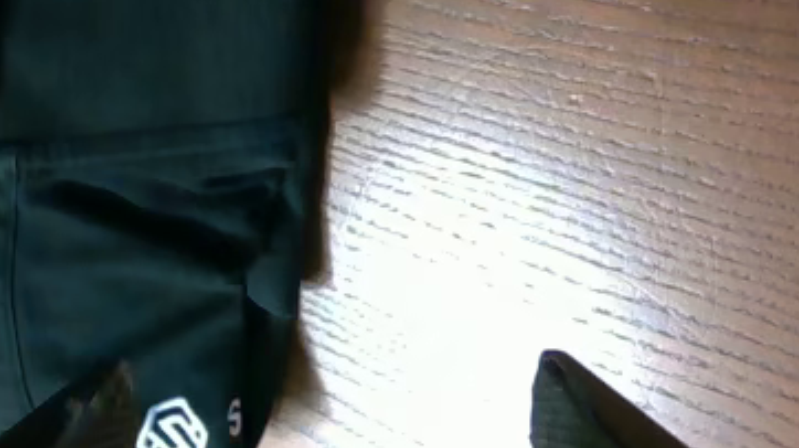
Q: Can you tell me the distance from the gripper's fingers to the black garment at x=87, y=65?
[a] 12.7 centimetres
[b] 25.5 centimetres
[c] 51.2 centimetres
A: a
